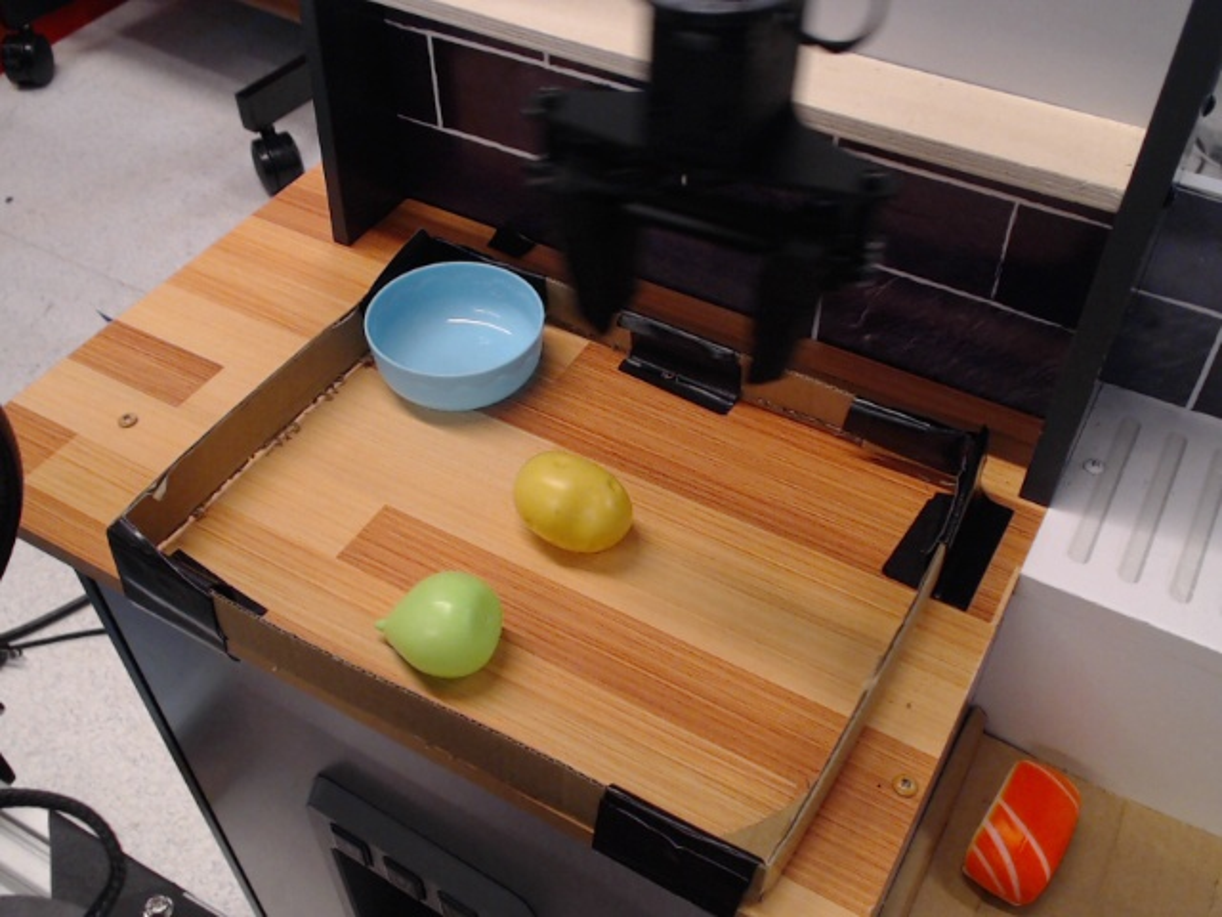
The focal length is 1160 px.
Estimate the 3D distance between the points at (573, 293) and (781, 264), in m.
0.068
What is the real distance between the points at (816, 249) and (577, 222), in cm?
6.8
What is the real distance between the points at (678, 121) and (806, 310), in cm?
6.0
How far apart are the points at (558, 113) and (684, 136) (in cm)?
4.0
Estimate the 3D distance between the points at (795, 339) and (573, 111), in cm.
8.7
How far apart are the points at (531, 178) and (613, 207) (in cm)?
2.6
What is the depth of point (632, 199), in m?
0.323
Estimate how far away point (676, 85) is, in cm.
28.6
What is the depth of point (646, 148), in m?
0.302
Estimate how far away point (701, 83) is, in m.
0.283
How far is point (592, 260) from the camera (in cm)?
33.2
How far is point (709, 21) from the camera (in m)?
0.263
